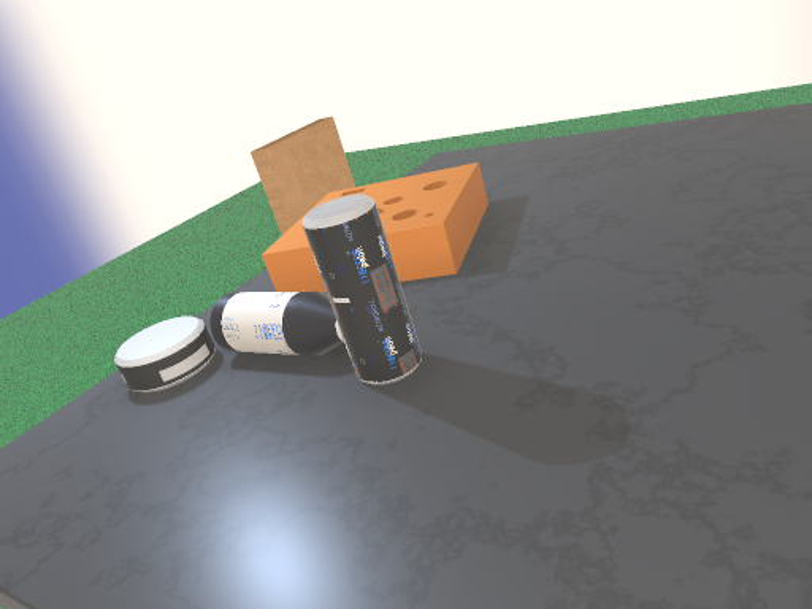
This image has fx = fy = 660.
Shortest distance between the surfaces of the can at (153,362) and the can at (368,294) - 7 inches
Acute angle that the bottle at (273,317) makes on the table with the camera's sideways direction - 30°
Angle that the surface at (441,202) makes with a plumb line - 90°
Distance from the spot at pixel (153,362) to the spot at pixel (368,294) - 9 inches
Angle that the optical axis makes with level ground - 24°
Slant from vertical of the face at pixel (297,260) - 0°
